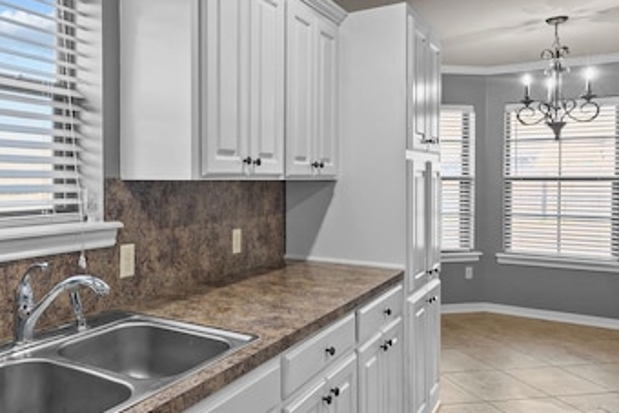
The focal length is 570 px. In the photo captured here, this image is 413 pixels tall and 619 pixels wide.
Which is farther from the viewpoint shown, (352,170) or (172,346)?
(352,170)

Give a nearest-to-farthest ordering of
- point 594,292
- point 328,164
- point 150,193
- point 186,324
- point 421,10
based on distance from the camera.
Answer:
point 186,324, point 150,193, point 328,164, point 421,10, point 594,292

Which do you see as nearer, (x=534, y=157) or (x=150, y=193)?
(x=150, y=193)

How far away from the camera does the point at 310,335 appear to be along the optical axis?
1.92 metres

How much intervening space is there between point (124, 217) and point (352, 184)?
1.36m

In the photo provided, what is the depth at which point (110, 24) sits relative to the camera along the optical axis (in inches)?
75.9

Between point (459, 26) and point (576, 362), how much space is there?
2.73m

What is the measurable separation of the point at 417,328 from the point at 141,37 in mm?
2098

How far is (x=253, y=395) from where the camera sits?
156 cm

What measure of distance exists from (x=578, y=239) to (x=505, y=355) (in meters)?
1.82

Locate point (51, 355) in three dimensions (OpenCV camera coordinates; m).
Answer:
(-0.71, 0.42, 1.48)

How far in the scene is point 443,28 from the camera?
4.62 m

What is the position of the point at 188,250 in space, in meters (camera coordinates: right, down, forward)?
(-0.53, 0.19, 2.39)

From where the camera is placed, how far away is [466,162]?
625 cm

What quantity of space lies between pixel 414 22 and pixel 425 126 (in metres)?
0.58

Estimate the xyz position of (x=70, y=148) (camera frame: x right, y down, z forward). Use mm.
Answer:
(-838, -203, 1859)

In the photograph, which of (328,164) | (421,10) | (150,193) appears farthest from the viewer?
(421,10)

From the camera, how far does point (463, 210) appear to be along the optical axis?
20.7 feet

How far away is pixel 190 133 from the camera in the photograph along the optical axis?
1.87 metres

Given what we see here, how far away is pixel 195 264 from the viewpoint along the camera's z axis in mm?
2449

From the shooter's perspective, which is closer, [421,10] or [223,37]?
[223,37]

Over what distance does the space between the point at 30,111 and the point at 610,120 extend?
18.5ft

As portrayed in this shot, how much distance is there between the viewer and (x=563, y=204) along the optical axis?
6187 mm
